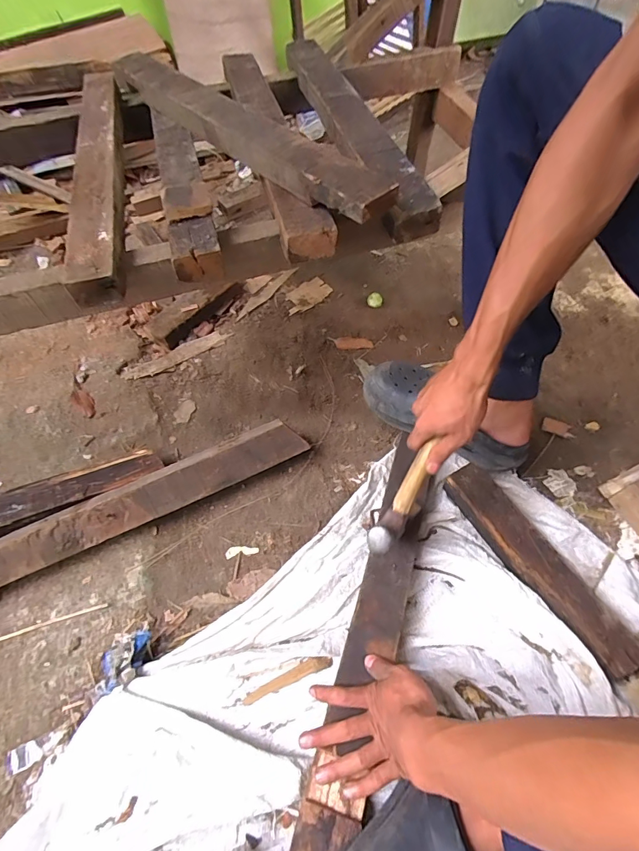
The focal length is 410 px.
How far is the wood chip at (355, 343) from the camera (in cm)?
86.4
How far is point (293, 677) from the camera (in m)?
0.500
